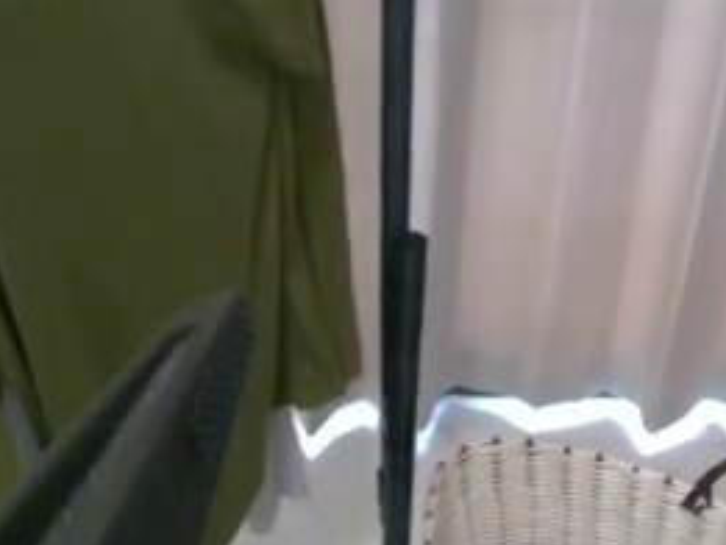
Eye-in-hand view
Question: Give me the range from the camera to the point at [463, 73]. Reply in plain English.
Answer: Roughly 1.28 m from the viewpoint.

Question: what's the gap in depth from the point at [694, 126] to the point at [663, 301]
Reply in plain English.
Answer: My estimate is 0.21 m.

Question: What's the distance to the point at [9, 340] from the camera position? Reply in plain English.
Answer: About 0.56 m from the camera.

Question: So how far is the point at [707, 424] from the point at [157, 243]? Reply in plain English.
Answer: Looks like 1.33 m.

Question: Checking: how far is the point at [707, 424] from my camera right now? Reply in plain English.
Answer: Looks like 1.66 m.

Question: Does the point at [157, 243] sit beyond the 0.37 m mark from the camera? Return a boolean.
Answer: True

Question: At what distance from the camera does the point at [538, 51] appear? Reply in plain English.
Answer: Somewhere near 1.29 m.

